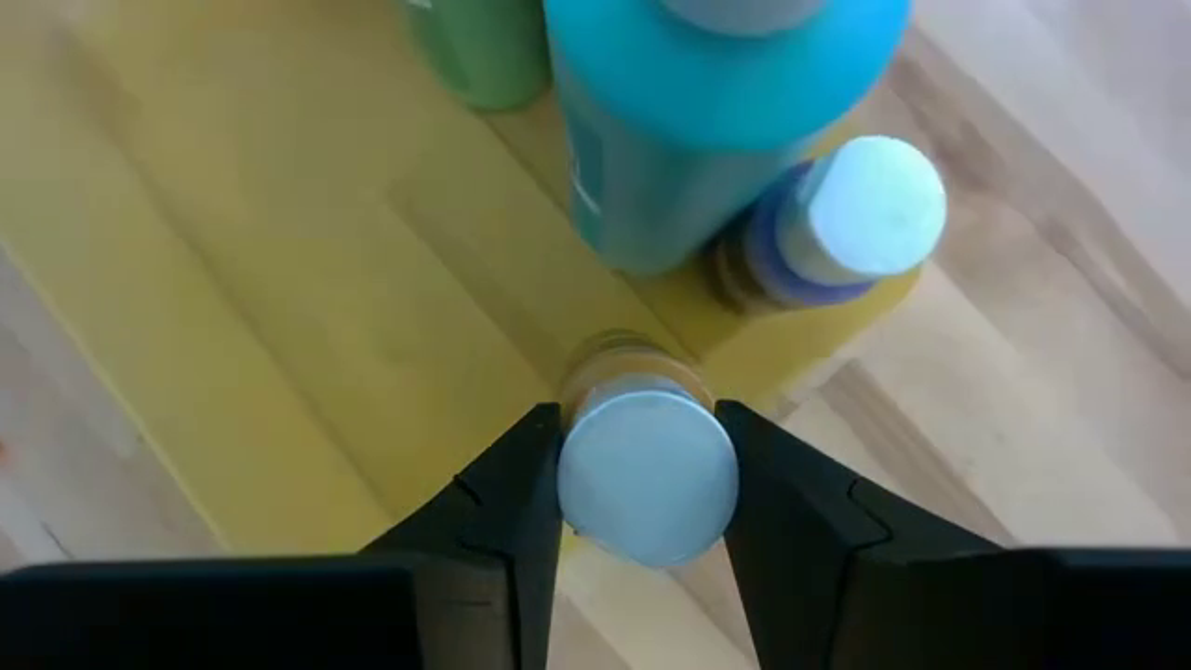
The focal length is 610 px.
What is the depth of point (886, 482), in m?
0.213
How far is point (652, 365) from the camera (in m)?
0.111
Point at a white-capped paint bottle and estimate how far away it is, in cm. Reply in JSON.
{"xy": [646, 468], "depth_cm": 8.8}
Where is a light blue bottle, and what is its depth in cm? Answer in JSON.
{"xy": [717, 93], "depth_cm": 7.6}
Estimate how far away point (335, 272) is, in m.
0.215
